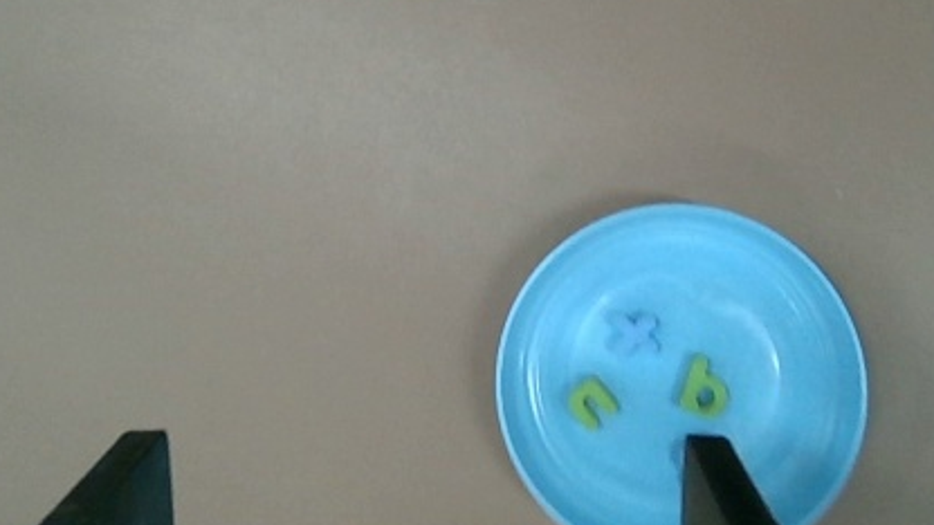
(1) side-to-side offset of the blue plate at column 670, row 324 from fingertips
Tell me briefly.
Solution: 11.8 centimetres right.
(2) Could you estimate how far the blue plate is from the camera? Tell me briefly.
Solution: Looks like 49.7 centimetres.
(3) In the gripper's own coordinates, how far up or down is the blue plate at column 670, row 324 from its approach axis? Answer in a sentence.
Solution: It's 6.3 centimetres down in the gripper's frame.
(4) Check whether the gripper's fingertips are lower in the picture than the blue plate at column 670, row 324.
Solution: Yes.
